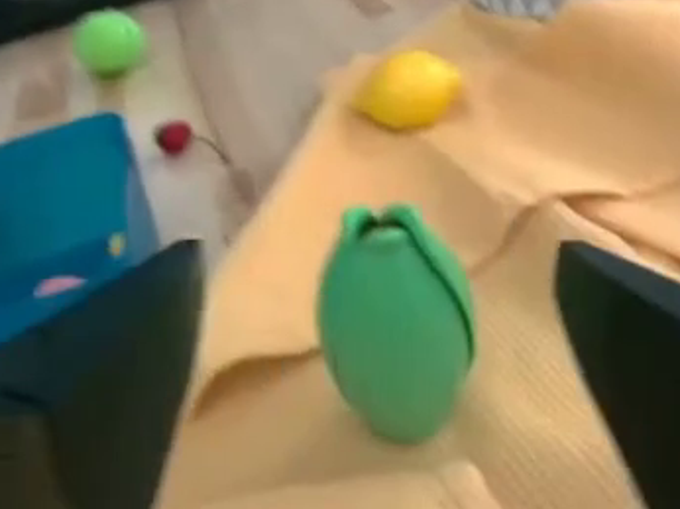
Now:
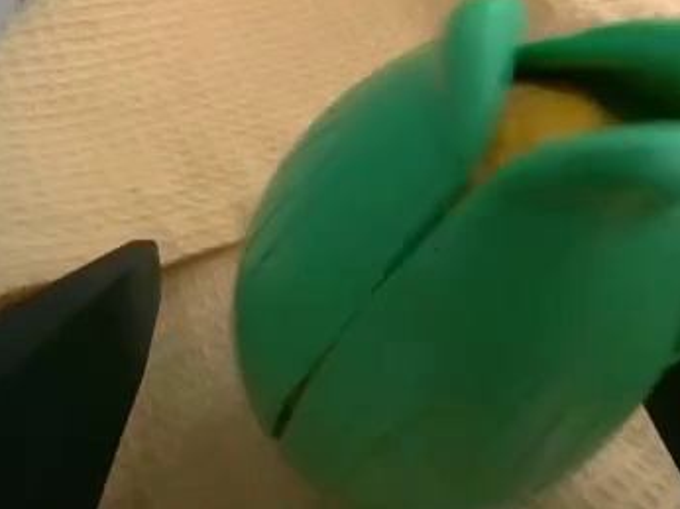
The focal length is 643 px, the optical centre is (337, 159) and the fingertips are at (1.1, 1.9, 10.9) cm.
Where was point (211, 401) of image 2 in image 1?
[330, 405]
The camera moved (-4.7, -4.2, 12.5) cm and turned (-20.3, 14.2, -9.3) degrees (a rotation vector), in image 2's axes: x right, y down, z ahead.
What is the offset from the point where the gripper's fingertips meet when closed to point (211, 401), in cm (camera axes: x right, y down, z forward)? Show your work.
In image 1: (330, 405)
Lens distortion: small
Without the rotation = (330, 405) rotated by (20.3, -14.2, 9.3) degrees = (151, 154)
Parallax in y = 154 - 401 = -247 px
Pixels from centre = 154 - 159 = -5 px
Depth = (focal length * move down - pixels from centre * move ahead) / parallax = (643 * (-4.2) - (-5) * 12.5) / (-247) = (-2700.6 - (-62.5)) / (-247) = -2638.1 / (-247) = 10.7 cm
Right of the camera = (x - centre x) * depth / focal length = (211 - 337) * 10.7 / 643 = -2.1 cm
Down from the camera = (y - centre y) * depth / focal length = (401 - 159) * 10.7 / 643 = 4.0 cm
Offset = (right, down, depth) - fingertips = (-2.1, 4.0, 10.7) - (1.1, 1.9, 10.9) = (-3.2, 2.1, -0.2) cm
Would the fingertips close on that exact spot? no
